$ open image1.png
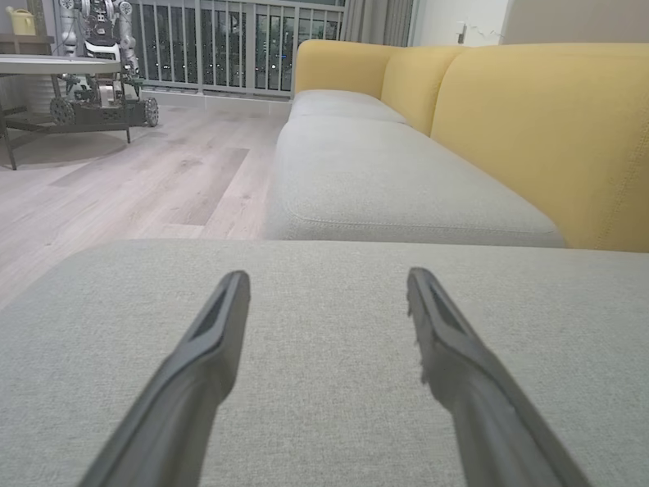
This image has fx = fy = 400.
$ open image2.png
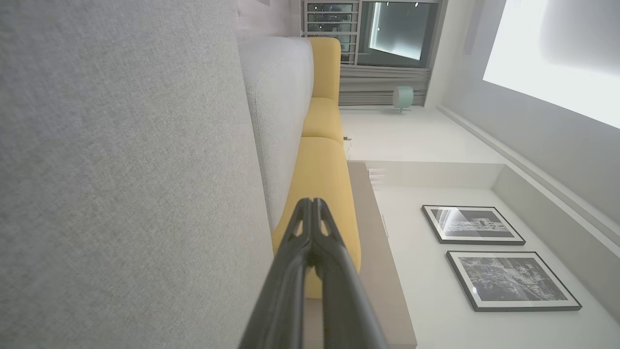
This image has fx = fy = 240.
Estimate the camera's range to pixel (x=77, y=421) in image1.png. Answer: approx. 10.3in
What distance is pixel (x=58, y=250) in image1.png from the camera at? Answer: approx. 46.9in
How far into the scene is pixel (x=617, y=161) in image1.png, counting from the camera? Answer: approx. 26.7in
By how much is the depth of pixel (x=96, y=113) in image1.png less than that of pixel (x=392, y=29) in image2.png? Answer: 36.3in
